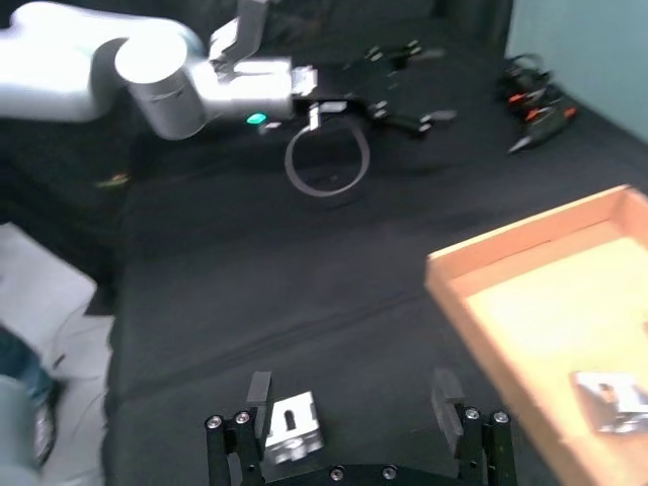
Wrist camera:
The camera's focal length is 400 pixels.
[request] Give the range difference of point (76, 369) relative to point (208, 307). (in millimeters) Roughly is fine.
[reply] By about 703 mm.
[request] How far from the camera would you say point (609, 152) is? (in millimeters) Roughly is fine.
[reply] Its depth is about 454 mm.
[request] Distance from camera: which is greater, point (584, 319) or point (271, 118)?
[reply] I'd go with point (271, 118).
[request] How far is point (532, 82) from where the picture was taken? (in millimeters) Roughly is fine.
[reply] 496 mm.
